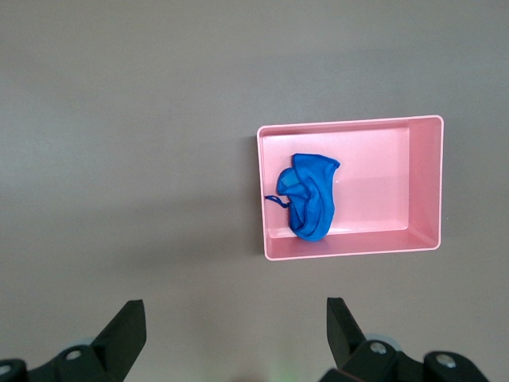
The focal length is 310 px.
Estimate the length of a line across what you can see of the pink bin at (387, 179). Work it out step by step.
Real span ≈ 33.5 cm
Opposite edges: (260, 193), (441, 182)
Apparent span = sqrt((441 - 260)^2 + (193 - 182)^2) = 181 px
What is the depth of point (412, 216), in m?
0.642
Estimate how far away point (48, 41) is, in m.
0.603
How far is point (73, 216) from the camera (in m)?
0.657
